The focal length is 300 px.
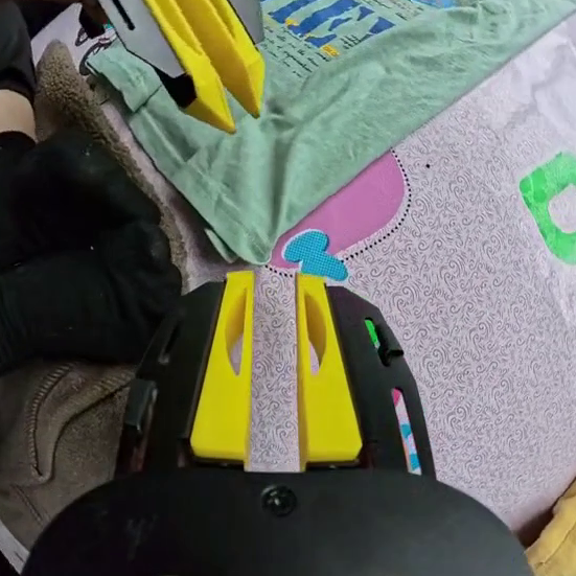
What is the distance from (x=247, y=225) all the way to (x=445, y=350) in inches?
10.58

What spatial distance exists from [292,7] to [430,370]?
0.538 meters

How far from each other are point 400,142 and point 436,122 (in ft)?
0.178

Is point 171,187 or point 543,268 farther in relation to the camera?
point 171,187

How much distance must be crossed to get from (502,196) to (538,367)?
0.207 m

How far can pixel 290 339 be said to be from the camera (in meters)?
0.352

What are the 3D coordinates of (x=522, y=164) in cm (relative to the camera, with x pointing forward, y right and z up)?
(27.1, 28.2, 14.3)

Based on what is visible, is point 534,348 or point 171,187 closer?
point 534,348

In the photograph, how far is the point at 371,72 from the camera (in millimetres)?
296

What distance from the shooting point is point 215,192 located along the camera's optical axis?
34.9 cm

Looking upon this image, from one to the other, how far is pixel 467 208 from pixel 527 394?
0.235 m

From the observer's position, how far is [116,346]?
306 millimetres

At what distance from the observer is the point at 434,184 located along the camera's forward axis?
304 mm

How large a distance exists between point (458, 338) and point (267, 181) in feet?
0.938

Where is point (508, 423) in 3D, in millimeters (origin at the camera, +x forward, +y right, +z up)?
(283, 270, -168)

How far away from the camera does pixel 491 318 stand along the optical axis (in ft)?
0.952

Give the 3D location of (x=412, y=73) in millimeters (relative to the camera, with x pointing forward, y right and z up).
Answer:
(290, 157, 262)

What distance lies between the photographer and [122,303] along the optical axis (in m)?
0.282

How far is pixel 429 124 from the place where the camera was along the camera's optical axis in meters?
0.300

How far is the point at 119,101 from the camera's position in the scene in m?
0.397
